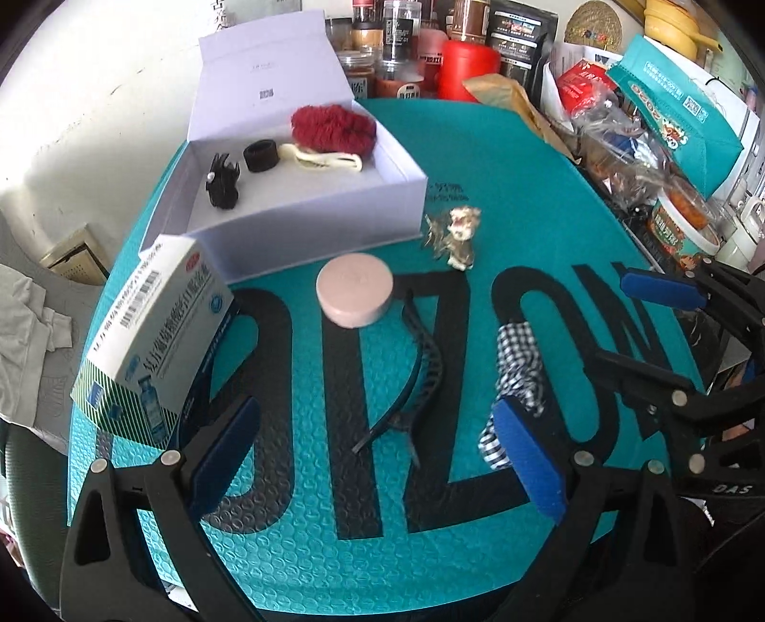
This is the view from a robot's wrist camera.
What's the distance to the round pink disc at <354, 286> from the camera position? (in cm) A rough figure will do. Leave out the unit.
19
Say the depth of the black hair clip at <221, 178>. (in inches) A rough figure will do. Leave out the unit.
10
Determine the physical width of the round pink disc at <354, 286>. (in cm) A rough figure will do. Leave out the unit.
5
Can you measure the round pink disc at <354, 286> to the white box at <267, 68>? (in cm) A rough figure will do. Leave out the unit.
40
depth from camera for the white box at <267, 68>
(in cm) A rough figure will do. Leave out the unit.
31
